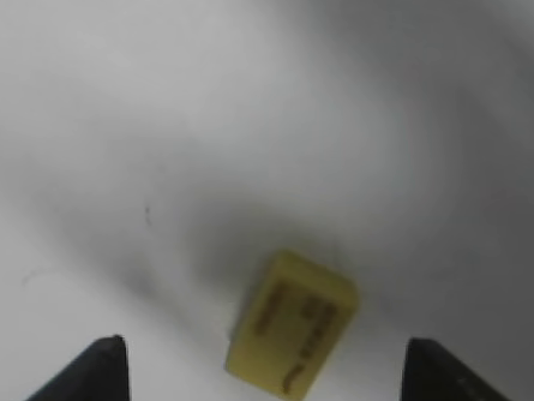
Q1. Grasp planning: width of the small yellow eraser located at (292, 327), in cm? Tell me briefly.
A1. The width of the small yellow eraser located at (292, 327) is 2.6 centimeters.

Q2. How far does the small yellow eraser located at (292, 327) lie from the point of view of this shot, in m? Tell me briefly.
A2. The distance from the camera to the small yellow eraser located at (292, 327) is 0.143 meters.

